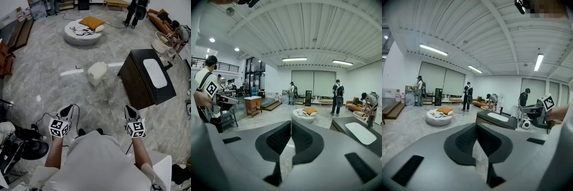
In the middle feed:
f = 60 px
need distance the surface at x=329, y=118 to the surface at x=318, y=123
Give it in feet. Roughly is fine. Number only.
2

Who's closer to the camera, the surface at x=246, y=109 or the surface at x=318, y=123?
surface at x=318, y=123

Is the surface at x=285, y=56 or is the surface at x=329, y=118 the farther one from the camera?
surface at x=285, y=56

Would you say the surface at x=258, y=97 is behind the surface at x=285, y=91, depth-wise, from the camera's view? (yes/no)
No

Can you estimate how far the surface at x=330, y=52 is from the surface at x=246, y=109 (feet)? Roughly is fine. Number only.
14

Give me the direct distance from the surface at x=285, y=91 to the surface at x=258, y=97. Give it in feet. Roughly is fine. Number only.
8

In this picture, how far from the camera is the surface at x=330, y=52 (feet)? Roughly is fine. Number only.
5

